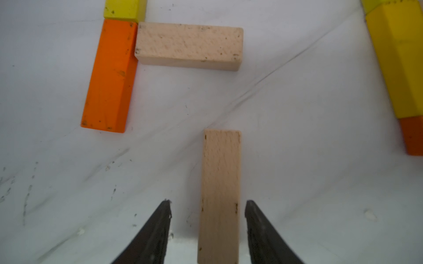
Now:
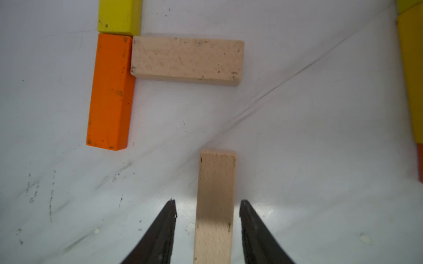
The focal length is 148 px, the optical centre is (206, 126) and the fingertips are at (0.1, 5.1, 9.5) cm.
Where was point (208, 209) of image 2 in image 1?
[213, 189]
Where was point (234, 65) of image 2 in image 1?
[235, 48]
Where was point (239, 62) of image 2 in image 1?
[240, 45]
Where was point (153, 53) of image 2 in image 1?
[158, 37]
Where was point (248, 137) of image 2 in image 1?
[249, 117]
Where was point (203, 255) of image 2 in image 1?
[209, 244]
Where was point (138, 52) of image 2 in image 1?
[143, 36]
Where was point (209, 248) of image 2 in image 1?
[215, 234]
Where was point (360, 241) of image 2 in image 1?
[364, 218]
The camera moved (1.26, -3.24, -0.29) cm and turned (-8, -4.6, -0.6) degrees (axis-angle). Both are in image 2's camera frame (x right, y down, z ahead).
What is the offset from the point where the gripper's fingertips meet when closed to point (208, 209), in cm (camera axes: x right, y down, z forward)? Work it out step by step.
Match in image 1: (213, 189)
Lens distortion: small
With the camera's turn undone = (213, 189) rotated by (8, 4.6, 0.6) degrees = (224, 166)
Parallax in y = 166 - 209 = -43 px
Pixels from centre = 166 - 126 = 40 px
Depth = (focal length * move down - pixels from centre * move ahead) / parallax = (148 * (-3.24) - 40 * (-0.29)) / (-43) = (-479.52 - (-11.6)) / (-43) = -467.92 / (-43) = 10.9 cm
Right of the camera: about 0.1 cm
Down from the camera: about 5.7 cm
From the fingertips = (right, down, depth) - fingertips = (0.1, 5.7, 10.9) - (0.1, 5.1, 9.5) = (0.0, 0.6, 1.4) cm
Would closing now pinch that exact spot? maybe
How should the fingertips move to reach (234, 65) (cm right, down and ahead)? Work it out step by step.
Match in image 1: (235, 48)
Lens distortion: small
With the camera's turn undone = (235, 48) rotated by (8, 4.6, 0.6) degrees = (252, 18)
Parallax in y = 18 - 65 = -47 px
Pixels from centre = 18 - 126 = -108 px
Depth = (focal length * move down - pixels from centre * move ahead) / parallax = (148 * (-3.24) - (-108) * (-0.29)) / (-47) = (-479.52 - 31.32) / (-47) = -510.84 / (-47) = 10.9 cm
Right of the camera: about 2.1 cm
Down from the camera: about -4.2 cm
From the fingertips = (right, down, depth) - fingertips = (2.1, -4.2, 10.9) - (0.1, 5.1, 9.5) = (2.0, -9.3, 1.4) cm
Would closing now pinch that exact spot? no
